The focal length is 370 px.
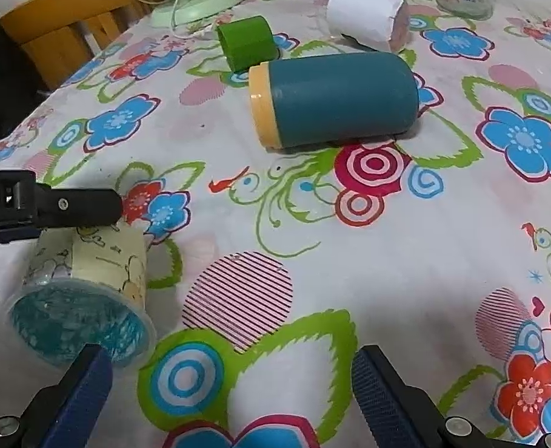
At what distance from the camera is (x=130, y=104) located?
364mm

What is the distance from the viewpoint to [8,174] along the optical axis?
0.106 meters

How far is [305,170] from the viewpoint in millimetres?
245

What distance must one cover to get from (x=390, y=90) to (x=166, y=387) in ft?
0.702

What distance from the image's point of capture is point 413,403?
83mm

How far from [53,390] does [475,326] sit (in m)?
0.175

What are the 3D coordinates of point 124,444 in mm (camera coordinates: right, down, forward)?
(-71, 107, 148)

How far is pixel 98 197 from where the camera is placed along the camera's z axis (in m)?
0.166

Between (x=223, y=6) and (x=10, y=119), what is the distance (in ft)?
2.340

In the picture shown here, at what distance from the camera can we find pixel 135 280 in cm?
16.1

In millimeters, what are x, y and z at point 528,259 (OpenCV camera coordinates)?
(142, 16, 173)

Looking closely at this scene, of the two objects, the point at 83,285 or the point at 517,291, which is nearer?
the point at 83,285

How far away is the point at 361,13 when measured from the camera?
0.303m

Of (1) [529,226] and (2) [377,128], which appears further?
(2) [377,128]

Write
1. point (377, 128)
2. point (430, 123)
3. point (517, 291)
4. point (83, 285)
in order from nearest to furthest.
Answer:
1. point (83, 285)
2. point (517, 291)
3. point (377, 128)
4. point (430, 123)

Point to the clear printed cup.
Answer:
(89, 298)

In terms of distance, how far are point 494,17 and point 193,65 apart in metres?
0.402

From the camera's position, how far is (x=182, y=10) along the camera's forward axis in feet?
1.688

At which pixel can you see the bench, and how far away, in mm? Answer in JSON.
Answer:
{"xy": [447, 261], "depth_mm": 183}
